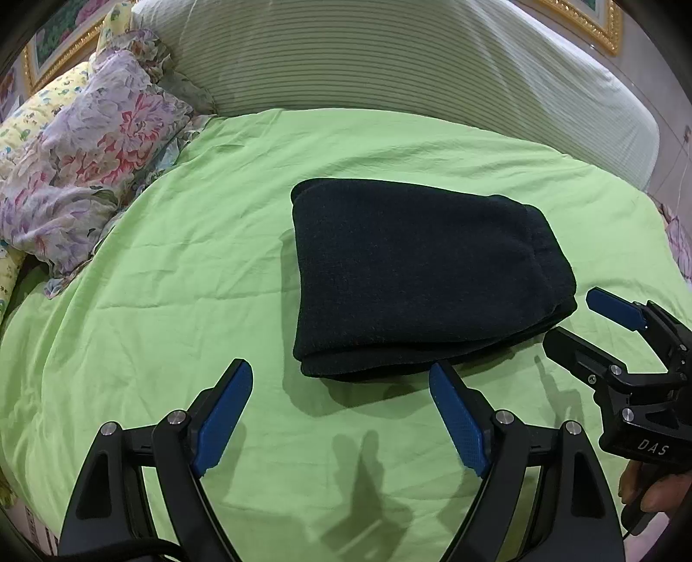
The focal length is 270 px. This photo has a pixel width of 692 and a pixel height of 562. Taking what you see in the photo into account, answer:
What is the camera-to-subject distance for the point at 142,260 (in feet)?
0.86

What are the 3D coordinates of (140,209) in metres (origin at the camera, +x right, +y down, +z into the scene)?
(-0.294, -0.115, 0.300)

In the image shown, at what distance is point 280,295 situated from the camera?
242 millimetres

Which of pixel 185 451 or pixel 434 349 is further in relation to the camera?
pixel 434 349

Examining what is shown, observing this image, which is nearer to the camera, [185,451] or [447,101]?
[185,451]

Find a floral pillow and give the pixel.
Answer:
[87, 160]

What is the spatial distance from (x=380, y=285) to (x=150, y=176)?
469 mm

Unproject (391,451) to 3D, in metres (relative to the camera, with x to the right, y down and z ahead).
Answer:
(0.038, 0.122, 0.170)

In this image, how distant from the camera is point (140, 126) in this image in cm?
31.1

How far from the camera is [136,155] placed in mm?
322

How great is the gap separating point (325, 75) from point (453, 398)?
0.53m

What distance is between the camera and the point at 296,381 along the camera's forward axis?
0.20 metres

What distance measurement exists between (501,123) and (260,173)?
0.50 m

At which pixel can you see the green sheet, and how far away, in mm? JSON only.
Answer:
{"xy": [195, 259], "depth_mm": 264}

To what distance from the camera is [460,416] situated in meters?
0.08

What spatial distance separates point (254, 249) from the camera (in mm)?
272

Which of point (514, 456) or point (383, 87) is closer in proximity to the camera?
point (514, 456)

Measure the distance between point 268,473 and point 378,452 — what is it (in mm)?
83

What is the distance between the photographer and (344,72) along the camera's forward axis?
1.220ft
